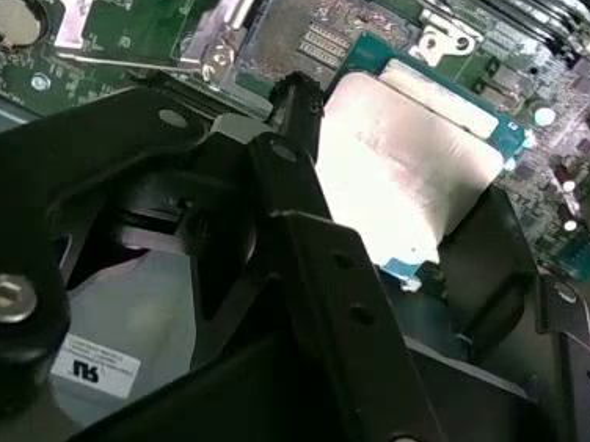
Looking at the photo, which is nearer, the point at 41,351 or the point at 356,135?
the point at 41,351

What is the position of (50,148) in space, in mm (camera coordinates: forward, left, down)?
(90, 34, -10)

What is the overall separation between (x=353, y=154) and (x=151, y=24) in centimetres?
14.6

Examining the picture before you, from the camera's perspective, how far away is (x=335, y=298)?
0.264 ft

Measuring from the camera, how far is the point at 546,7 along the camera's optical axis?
229 millimetres

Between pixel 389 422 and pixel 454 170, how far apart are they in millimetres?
91

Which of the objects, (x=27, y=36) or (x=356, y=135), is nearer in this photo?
(x=356, y=135)

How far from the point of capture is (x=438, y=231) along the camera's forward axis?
0.515 ft

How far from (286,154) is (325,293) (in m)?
0.040

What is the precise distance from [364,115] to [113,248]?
64mm

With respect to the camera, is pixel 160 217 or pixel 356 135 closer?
pixel 160 217

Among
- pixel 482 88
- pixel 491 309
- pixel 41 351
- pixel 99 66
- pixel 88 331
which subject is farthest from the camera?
pixel 99 66

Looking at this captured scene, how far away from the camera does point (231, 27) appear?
244 mm

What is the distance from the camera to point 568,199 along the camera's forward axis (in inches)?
10.96

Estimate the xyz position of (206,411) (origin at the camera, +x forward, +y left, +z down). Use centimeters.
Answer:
(6.9, 1.0, 2.1)

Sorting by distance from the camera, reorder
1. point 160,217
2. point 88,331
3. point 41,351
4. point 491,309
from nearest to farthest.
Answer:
point 41,351
point 160,217
point 491,309
point 88,331

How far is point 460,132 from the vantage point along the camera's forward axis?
0.140m

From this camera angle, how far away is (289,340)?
82mm

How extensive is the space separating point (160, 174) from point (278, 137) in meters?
0.025

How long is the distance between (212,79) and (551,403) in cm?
20.7

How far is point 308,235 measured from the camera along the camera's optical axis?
0.296ft

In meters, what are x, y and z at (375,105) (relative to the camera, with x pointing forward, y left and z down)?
(0.139, -0.018, -0.026)

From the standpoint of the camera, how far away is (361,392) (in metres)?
0.068
